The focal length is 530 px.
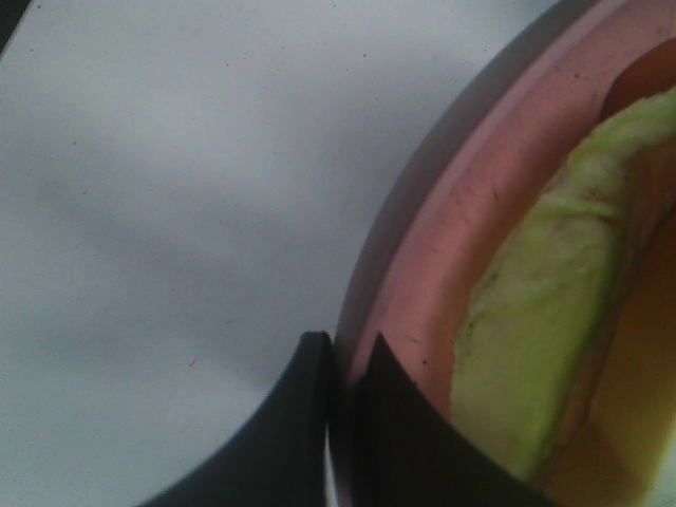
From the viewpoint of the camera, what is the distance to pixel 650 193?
0.417 feet

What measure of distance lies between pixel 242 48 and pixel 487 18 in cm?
12.5

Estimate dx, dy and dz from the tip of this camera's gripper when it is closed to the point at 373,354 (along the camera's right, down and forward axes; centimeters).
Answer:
(0.7, -0.8, -1.8)

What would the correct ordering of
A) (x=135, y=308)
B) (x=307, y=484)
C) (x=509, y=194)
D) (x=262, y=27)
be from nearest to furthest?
1. (x=307, y=484)
2. (x=509, y=194)
3. (x=262, y=27)
4. (x=135, y=308)

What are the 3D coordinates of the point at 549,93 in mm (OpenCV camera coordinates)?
(46, -31, 116)

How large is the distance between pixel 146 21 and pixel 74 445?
214mm

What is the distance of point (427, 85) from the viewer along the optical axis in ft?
0.884

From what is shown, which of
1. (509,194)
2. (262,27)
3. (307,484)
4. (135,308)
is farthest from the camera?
(135,308)

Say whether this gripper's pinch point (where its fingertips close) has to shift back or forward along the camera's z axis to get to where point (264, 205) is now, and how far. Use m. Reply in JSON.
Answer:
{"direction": "forward", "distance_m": 0.142}

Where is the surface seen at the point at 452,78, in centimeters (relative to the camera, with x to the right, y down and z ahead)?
(5.9, -8.0, 27.3)

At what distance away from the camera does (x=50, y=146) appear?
0.722 feet

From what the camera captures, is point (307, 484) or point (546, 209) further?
point (546, 209)

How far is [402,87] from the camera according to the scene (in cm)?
26.5

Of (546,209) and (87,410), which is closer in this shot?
(546,209)

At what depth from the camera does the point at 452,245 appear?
125 millimetres

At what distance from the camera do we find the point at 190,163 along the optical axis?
0.795 ft

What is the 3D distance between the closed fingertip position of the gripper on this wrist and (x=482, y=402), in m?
0.040

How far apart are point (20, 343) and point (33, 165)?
0.086 m

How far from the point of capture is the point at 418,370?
0.134 meters

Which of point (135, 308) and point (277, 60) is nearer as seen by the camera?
point (277, 60)

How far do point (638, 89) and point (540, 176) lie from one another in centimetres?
2.9

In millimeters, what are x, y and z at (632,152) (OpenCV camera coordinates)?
(69, -19, 124)

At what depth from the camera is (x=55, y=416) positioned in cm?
26.7

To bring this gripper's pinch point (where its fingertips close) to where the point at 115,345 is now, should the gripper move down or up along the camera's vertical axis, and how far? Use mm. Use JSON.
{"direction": "down", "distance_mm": 25}

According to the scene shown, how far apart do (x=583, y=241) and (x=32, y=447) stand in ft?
0.908

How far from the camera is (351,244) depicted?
0.952ft

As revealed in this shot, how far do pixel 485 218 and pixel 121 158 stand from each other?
170 millimetres
